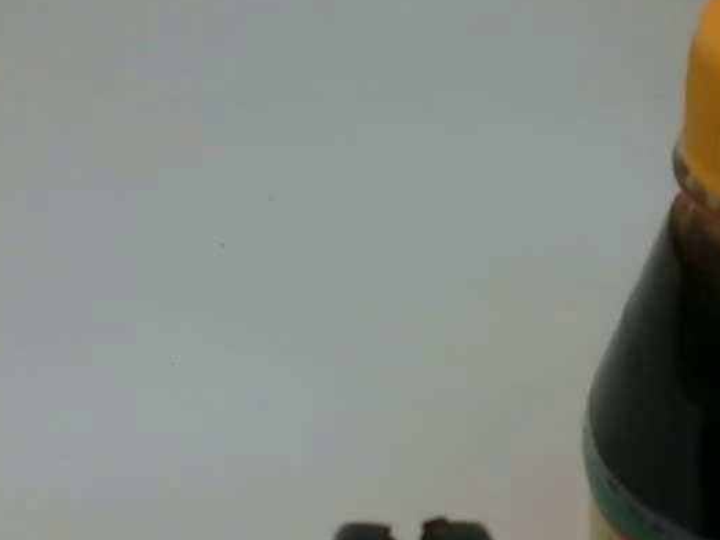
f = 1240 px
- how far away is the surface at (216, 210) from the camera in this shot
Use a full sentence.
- The range from the camera to the surface at (216, 210) is 39 cm.
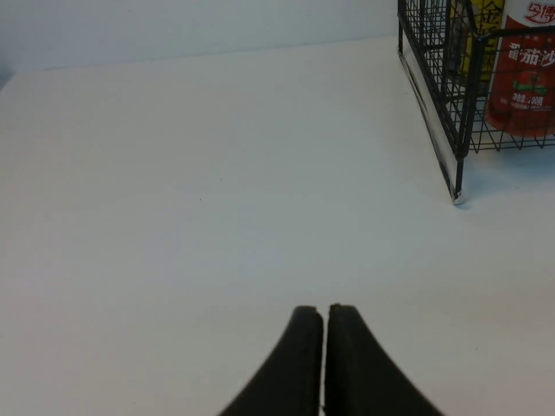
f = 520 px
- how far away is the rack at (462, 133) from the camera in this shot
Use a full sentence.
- The range from the camera to the rack at (462, 133) is 30 cm.
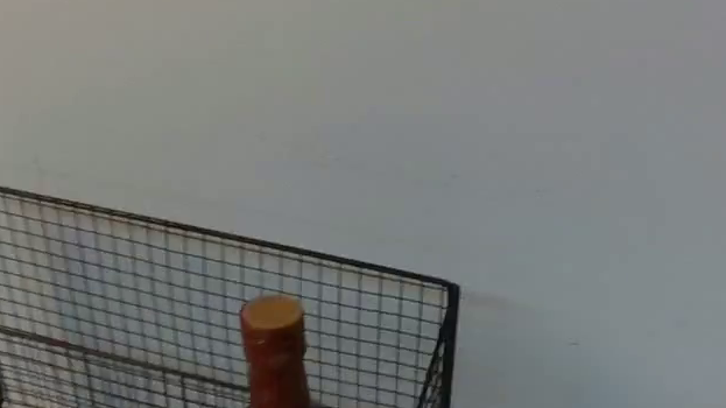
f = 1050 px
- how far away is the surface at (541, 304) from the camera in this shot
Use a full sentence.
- The range from the camera to the surface at (541, 304) is 67 cm.
